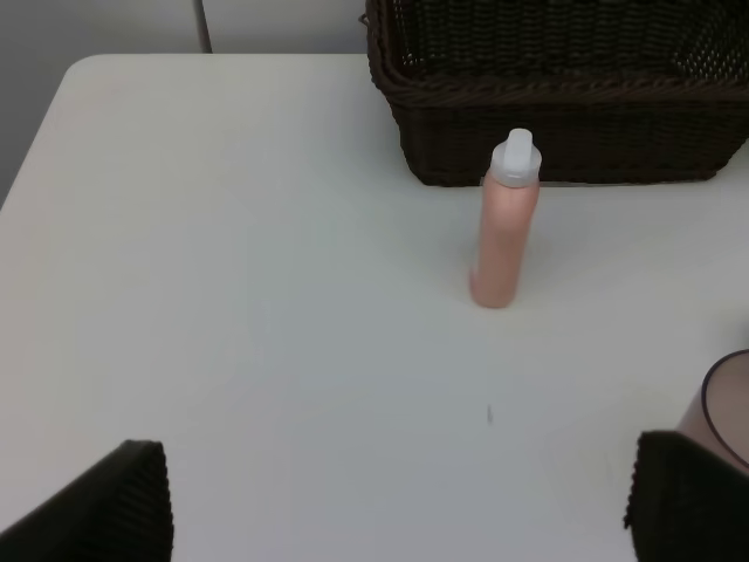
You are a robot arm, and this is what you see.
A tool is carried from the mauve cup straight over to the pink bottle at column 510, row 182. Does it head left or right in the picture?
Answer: Left.
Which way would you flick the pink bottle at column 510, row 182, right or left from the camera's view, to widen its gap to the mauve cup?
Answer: Left.
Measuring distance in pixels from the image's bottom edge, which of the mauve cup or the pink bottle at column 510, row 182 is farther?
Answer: The pink bottle.
